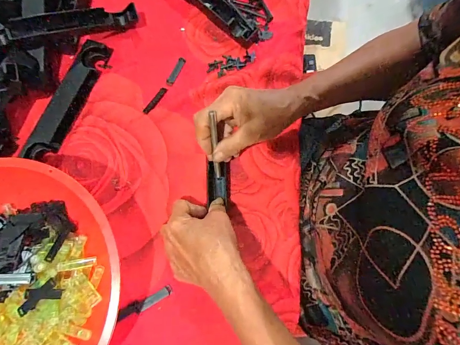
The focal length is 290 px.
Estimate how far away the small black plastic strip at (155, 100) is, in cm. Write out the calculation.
Edges: (166, 88), (144, 113)
Real size across the view: about 4.6 cm
Apparent size = sqrt((166 - 144)^2 + (113 - 88)^2) = 33 px
Distance from the camera = focal length * real size / apparent size = 290 * 4.6 / 33 = 40.4 cm
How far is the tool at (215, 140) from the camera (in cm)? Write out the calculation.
Edges: (212, 110), (218, 178)
Real size across the view: about 7.8 cm
Apparent size = sqrt((218 - 212)^2 + (178 - 110)^2) = 68 px
Distance from the camera = focal length * real size / apparent size = 290 * 7.8 / 68 = 33.3 cm
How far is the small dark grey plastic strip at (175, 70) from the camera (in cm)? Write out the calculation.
Edges: (184, 58), (167, 86)
Real size across the view: about 4.5 cm
Apparent size = sqrt((184 - 167)^2 + (86 - 58)^2) = 33 px
Distance from the camera = focal length * real size / apparent size = 290 * 4.5 / 33 = 39.5 cm
